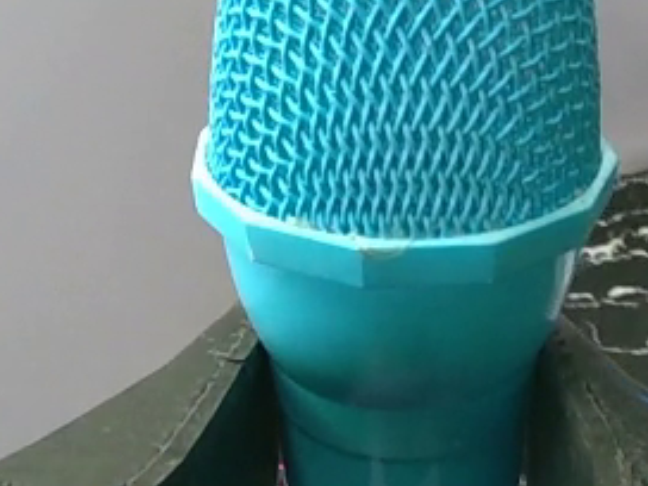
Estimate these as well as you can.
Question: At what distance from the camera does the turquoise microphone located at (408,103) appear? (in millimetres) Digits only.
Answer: 93

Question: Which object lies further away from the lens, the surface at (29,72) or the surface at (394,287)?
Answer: surface at (29,72)

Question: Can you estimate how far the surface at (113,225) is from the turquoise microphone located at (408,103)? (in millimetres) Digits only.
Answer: 730

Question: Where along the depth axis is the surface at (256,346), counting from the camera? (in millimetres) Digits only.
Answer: 119

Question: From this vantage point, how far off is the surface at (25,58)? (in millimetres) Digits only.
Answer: 755

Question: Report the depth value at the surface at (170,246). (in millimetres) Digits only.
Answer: 838

